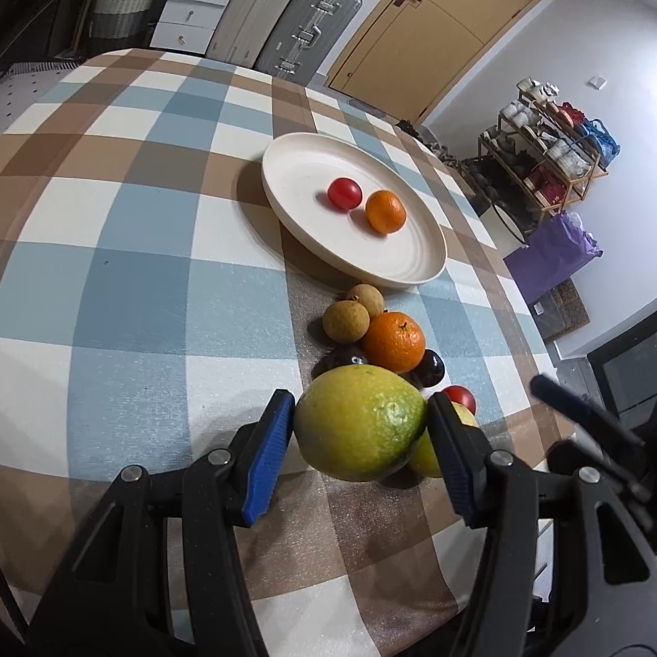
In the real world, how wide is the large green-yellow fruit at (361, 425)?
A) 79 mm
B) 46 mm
B
